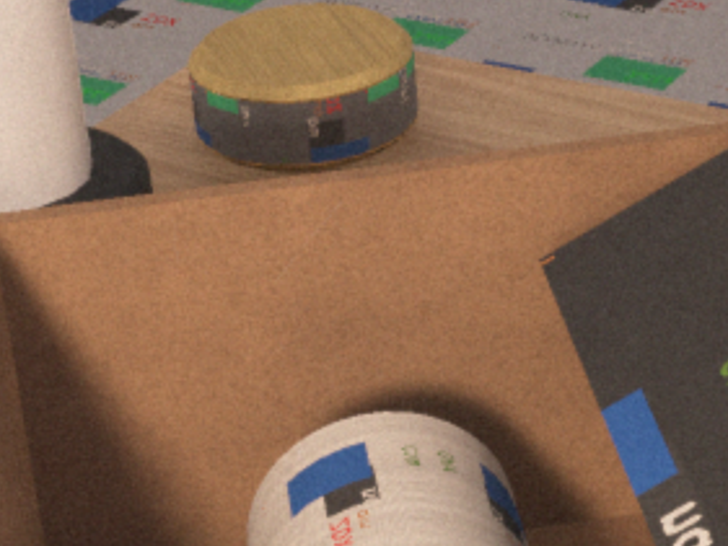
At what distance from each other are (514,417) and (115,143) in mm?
244

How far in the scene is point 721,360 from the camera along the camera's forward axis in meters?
0.568

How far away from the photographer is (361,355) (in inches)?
26.88

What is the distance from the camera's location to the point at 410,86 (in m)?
0.946

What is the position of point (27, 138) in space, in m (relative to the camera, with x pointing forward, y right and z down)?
(0.836, -0.110, -0.044)

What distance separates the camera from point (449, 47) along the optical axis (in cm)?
264.3

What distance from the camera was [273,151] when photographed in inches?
36.52

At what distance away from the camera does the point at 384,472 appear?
621 millimetres

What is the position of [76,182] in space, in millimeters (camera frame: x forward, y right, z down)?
(857, -97, -31)

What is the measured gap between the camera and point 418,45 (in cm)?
265.5

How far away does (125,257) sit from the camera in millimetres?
661

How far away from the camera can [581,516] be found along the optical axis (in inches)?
28.20

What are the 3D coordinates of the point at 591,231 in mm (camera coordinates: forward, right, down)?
(647, 59, -11)
